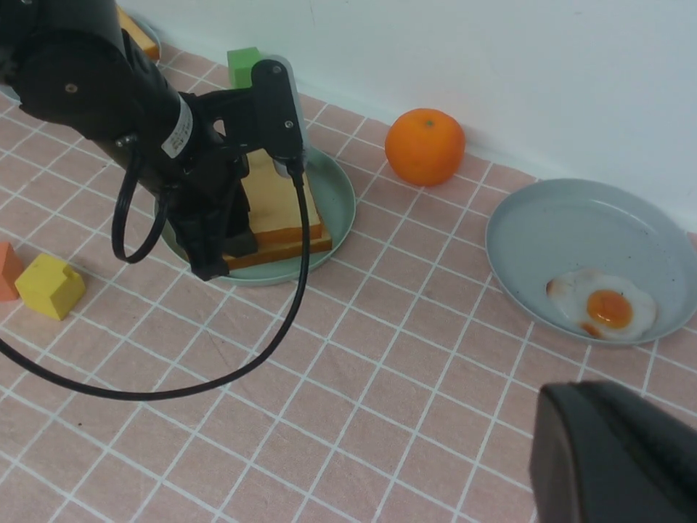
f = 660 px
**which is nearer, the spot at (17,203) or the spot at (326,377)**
The spot at (326,377).

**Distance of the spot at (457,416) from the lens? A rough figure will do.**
51 centimeters.

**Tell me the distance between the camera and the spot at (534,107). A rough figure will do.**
65 centimeters.

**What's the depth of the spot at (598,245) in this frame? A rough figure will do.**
63 centimeters.

